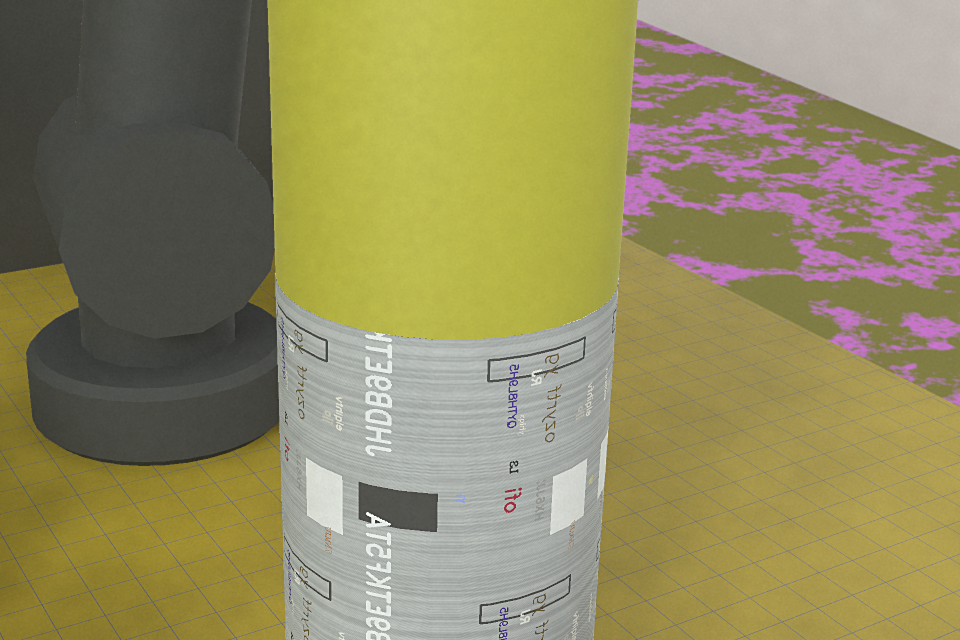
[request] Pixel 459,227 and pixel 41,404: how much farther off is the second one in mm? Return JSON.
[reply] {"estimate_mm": 274}
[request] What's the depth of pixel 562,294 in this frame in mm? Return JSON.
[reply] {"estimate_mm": 341}
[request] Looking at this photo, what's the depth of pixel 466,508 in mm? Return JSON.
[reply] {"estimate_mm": 353}
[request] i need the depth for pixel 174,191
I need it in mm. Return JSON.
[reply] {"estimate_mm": 555}
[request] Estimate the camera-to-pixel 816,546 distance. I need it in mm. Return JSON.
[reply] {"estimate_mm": 549}
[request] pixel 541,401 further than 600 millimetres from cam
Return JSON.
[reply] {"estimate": false}
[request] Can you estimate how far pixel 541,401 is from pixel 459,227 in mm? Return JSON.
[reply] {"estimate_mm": 51}
